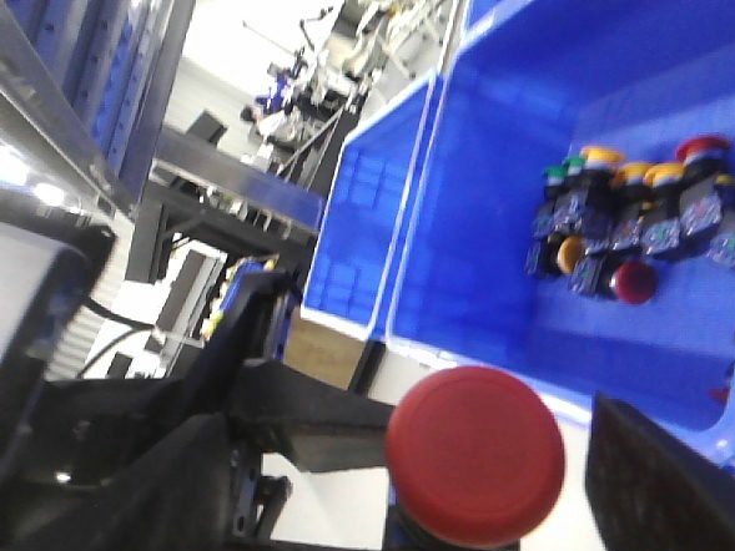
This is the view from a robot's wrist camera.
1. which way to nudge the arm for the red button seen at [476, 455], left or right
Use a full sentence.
To grasp the red button seen at [476, 455], the jaws have to slide right.
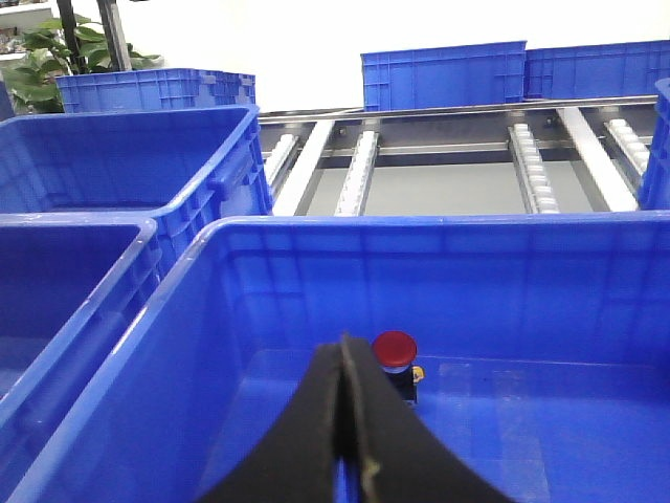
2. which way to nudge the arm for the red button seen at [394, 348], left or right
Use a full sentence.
To grasp the red button seen at [394, 348], the jaws have to slide right.
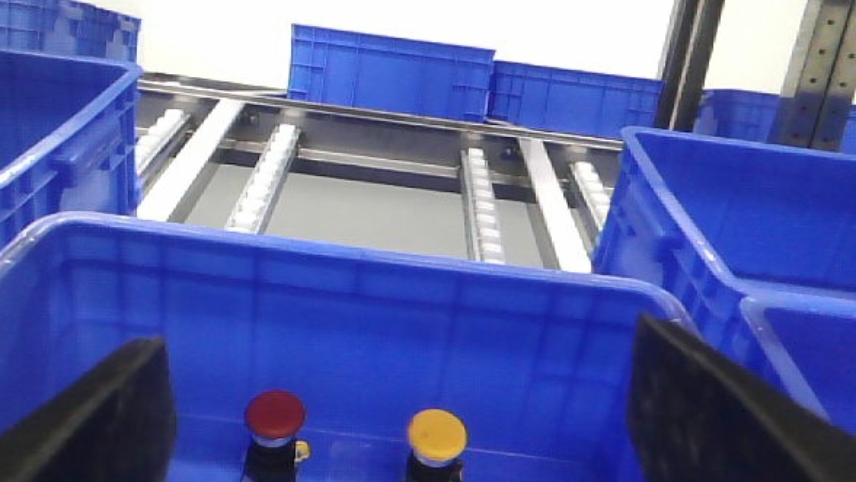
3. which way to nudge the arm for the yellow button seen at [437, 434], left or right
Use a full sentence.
To grasp the yellow button seen at [437, 434], the jaws have to slide right.
